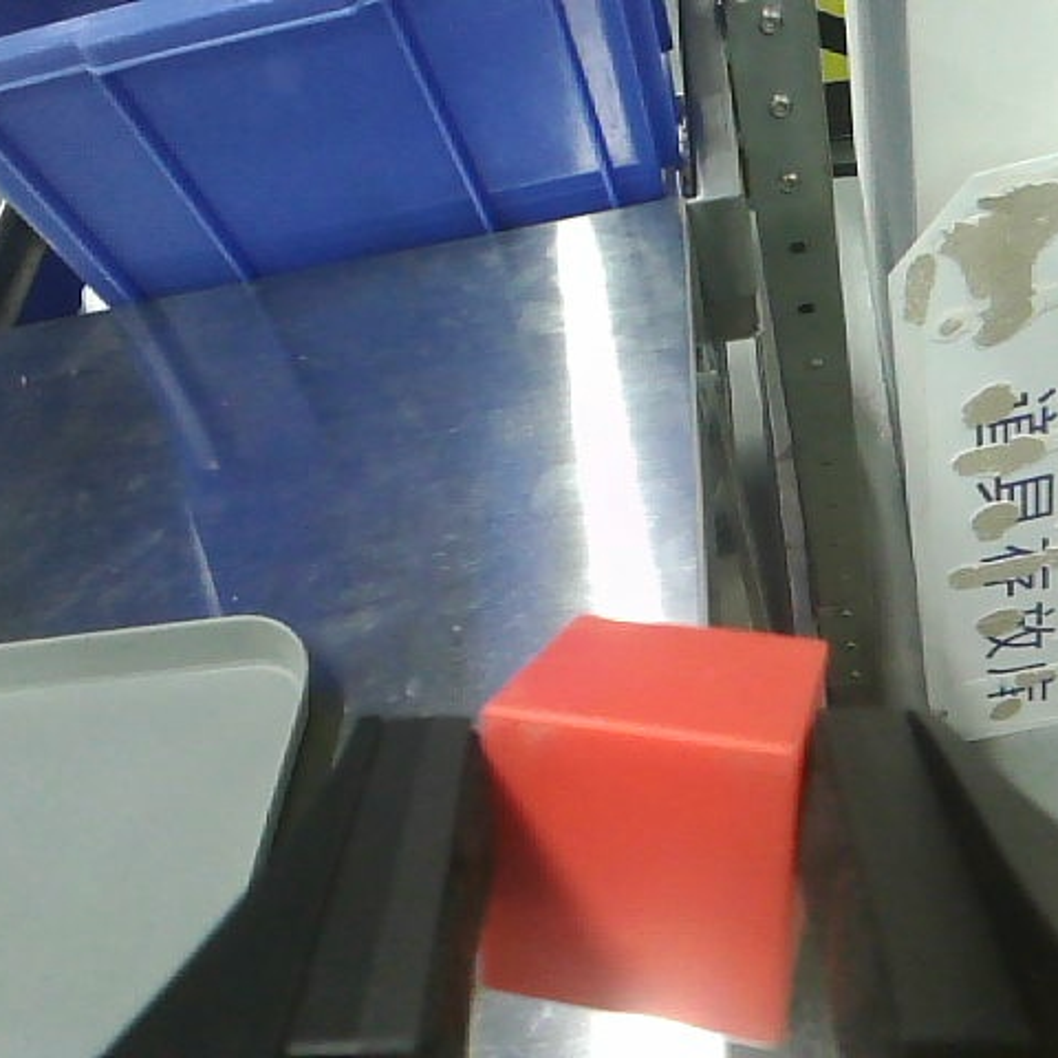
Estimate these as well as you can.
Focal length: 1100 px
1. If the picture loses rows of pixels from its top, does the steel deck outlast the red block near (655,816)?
No
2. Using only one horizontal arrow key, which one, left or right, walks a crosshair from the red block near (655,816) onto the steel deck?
Left
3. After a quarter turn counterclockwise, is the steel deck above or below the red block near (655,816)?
Below
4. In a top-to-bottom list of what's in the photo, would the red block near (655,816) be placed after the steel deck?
Yes
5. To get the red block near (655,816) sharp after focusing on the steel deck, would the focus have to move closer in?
Yes
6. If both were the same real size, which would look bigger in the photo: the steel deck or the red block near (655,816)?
The red block
